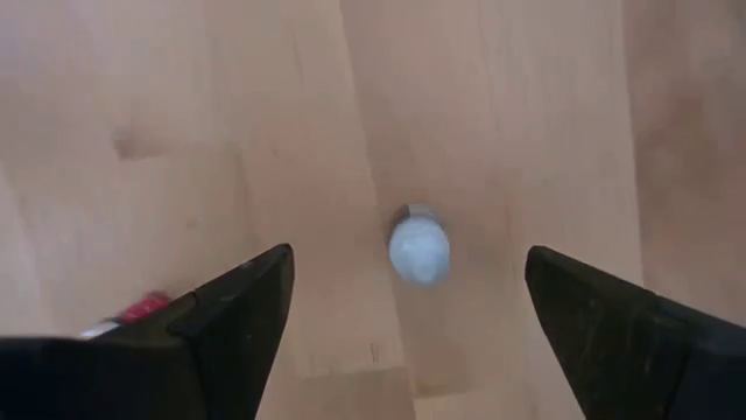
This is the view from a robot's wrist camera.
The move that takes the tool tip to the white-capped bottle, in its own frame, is 0.003 metres right, 0.006 metres up and 0.005 metres forward.
